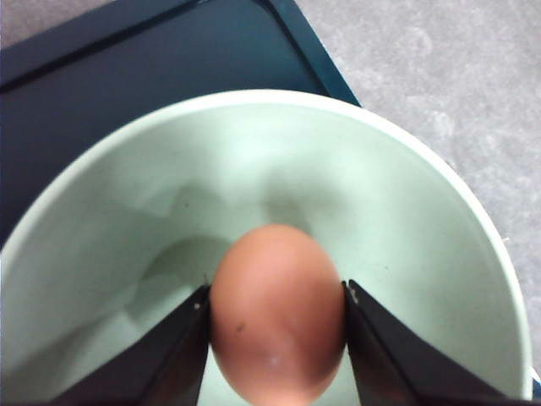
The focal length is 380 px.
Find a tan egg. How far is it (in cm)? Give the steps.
Location: (279, 306)
Edges: (211, 315), (344, 315)
Apparent size = 344 - 211 = 133 px
Physical size ≈ 3.8 cm
Distance = focal length × physical size / apparent size = 380 × 3.8 / 133 = 10.9 cm
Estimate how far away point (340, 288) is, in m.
0.116
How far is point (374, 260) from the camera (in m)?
0.141
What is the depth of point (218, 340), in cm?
10.6
